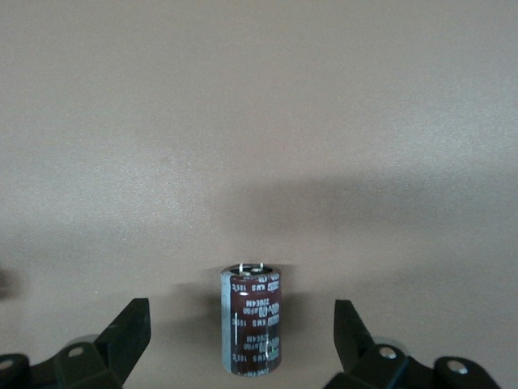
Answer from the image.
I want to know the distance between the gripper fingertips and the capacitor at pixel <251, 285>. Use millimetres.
32 millimetres
